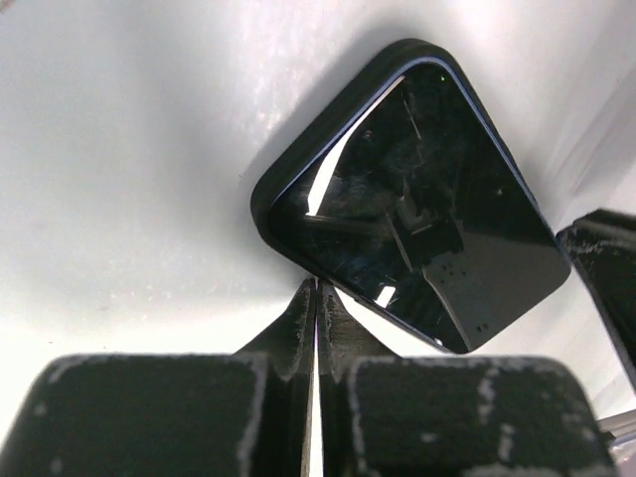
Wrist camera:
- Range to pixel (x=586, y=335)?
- around 28 centimetres
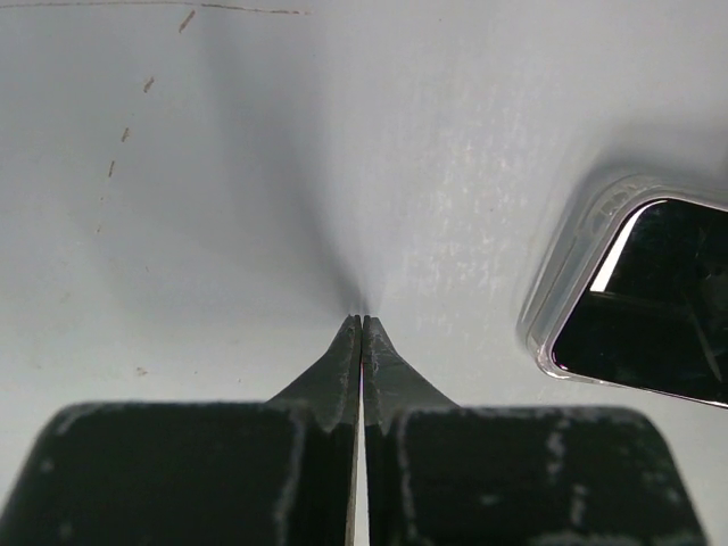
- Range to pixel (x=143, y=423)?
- around 3 centimetres
